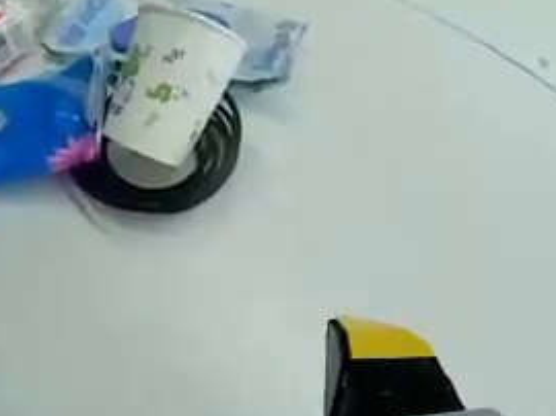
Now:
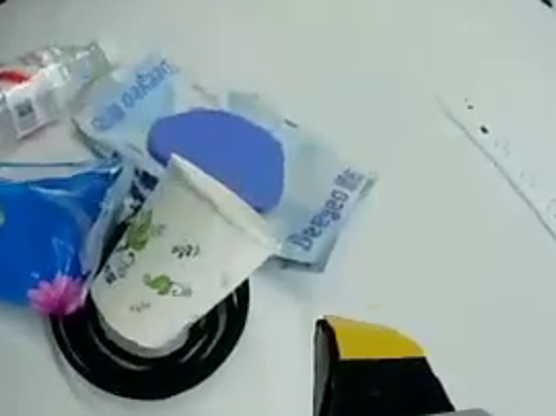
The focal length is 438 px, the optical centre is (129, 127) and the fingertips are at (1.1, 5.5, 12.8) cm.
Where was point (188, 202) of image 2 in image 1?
[164, 21]
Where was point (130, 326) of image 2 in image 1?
[145, 142]
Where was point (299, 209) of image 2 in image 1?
[253, 51]
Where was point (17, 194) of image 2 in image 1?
[14, 91]
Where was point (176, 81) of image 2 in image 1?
[121, 0]
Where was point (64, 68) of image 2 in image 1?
[25, 6]
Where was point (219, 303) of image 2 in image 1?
[214, 114]
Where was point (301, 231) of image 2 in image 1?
[260, 61]
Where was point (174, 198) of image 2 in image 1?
[152, 24]
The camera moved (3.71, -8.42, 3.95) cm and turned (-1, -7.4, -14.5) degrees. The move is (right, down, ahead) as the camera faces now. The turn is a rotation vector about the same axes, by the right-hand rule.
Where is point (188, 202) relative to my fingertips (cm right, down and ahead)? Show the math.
Match in image 1: (164, 21)
Lens distortion: small
With the camera's turn undone = (164, 21) rotated by (1, 7.4, 14.5) degrees = (249, 30)
Parallax in y = 30 - 202 = -172 px
Pixels from centre = 30 - 127 = -97 px
Depth = (focal length * move down - pixels from centre * move ahead) / parallax = (438 * (-8.42) - (-97) * 3.95) / (-172) = (-3687.96 - (-383.15)) / (-172) = -3304.81 / (-172) = 19.2 cm
Right of the camera = (x - centre x) * depth / focal length = (188 - 129) * 19.2 / 438 = 2.6 cm
Down from the camera = (y - centre y) * depth / focal length = (202 - 127) * 19.2 / 438 = 3.3 cm
Offset = (right, down, depth) - fingertips = (2.6, 3.3, 19.2) - (1.1, 5.5, 12.8) = (1.5, -2.2, 6.4) cm
Between the fingers? no
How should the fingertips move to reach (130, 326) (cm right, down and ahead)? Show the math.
Match in image 1: (145, 142)
Lens distortion: too large to triangulate
Estimated depth: about 19.3 cm
Right of the camera: about 0.1 cm
Down from the camera: about 9.5 cm
Offset = (right, down, depth) - fingertips = (0.1, 9.5, 19.3) - (1.1, 5.5, 12.8) = (-1.0, 4.0, 6.5) cm
Between the fingers? no
